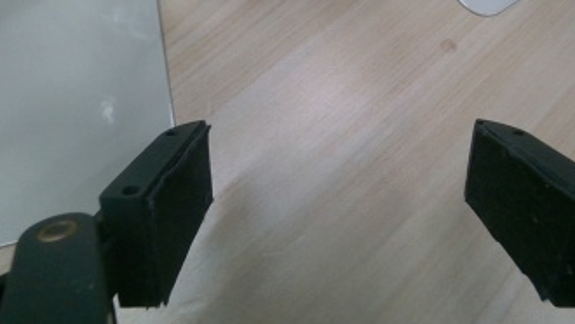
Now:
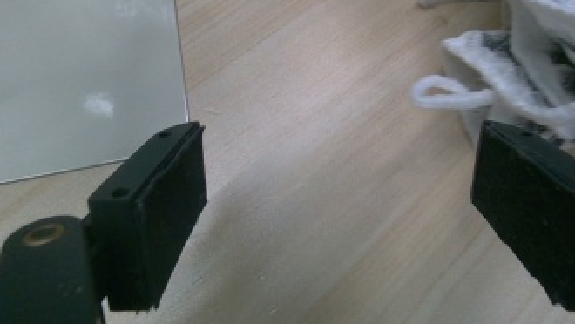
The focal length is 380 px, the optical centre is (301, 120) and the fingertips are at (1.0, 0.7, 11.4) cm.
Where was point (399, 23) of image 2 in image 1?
[404, 50]
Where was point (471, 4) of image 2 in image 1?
[480, 24]
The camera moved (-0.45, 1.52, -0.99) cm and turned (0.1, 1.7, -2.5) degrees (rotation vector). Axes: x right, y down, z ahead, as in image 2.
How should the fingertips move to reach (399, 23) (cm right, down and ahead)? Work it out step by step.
Match in image 1: (404, 50)
Lens distortion: small
Without the rotation = (404, 50) rotated by (-0.1, -1.7, 2.5) degrees = (395, 55)
Shift in y = 55 - 23 = 32 px
Pixels from centre = 55 - 120 = -65 px
Depth = (focal length · move down - pixels from centre · move ahead) / shift = (380 · 1.52 - (-65) · (-0.99)) / 32 = (577.6 - 64.35) / 32 = 513.25 / 32 = 16.0 cm
Right of the camera = (x - centre x) · depth / focal length = (399 - 301) · 16.0 / 380 = 4.1 cm
Down from the camera = (y - centre y) · depth / focal length = (23 - 120) · 16.0 / 380 = -4.1 cm
Offset = (right, down, depth) - fingertips = (4.1, -4.1, 16.0) - (1.0, 0.7, 11.4) = (3.1, -4.8, 4.6) cm
Would closing now pinch that exact spot? no
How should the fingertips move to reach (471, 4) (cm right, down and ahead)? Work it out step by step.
Match in image 1: (480, 24)
Lens distortion: small
Without the rotation = (480, 24) rotated by (-0.1, -1.7, 2.5) degrees = (470, 34)
Shift in y = 34 - 4 = 30 px
Pixels from centre = 34 - 120 = -86 px
Depth = (focal length · move down - pixels from centre · move ahead) / shift = (380 · 1.52 - (-86) · (-0.99)) / 30 = (577.6 - 85.14) / 30 = 492.46 / 30 = 16.4 cm
Right of the camera = (x - centre x) · depth / focal length = (471 - 301) · 16.4 / 380 = 7.3 cm
Down from the camera = (y - centre y) · depth / focal length = (4 - 120) · 16.4 / 380 = -5.0 cm
Offset = (right, down, depth) - fingertips = (7.3, -5.0, 16.4) - (1.0, 0.7, 11.4) = (6.3, -5.7, 5.0) cm
Would closing now pinch that exact spot? no
